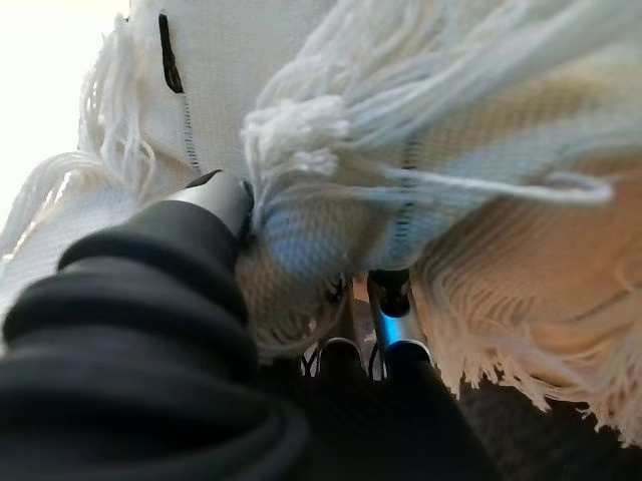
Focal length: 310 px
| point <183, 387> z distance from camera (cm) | 4.4 |
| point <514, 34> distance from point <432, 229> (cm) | 4.6 |
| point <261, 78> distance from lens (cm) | 9.6 |
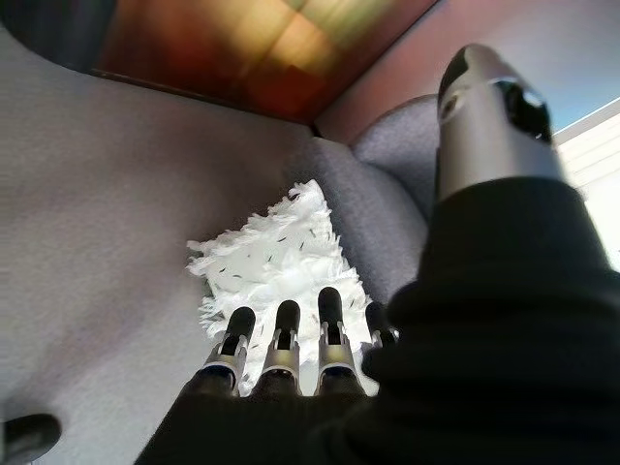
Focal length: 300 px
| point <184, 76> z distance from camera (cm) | 106.0 |
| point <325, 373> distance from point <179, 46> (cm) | 114.9 |
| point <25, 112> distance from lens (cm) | 69.1 |
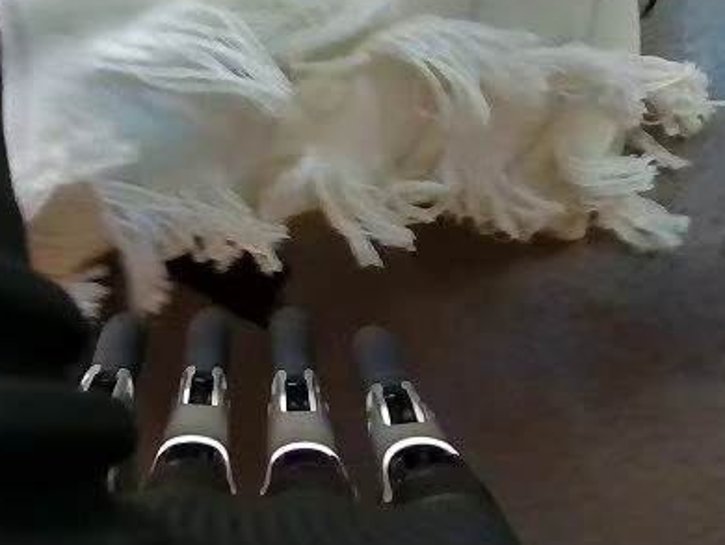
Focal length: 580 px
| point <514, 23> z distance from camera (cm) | 21.5 |
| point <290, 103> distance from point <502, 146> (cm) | 11.0 |
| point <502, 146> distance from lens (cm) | 24.0 |
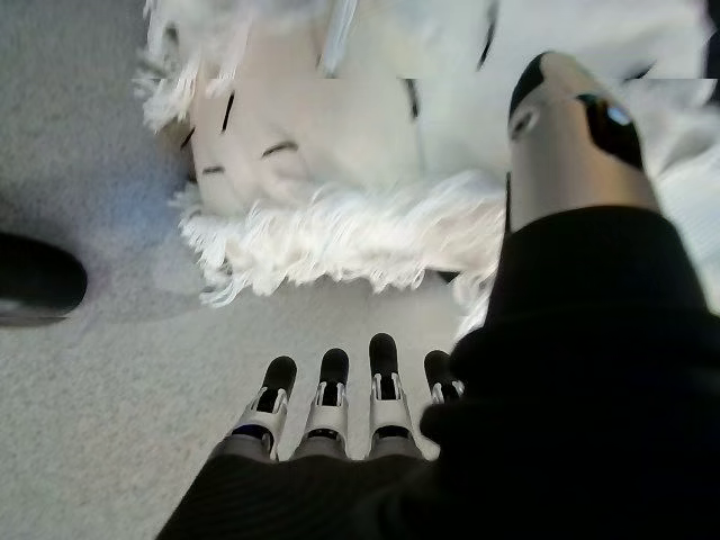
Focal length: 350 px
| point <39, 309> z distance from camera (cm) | 26.6 |
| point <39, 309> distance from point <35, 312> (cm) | 0.4 |
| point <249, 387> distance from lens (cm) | 37.2 |
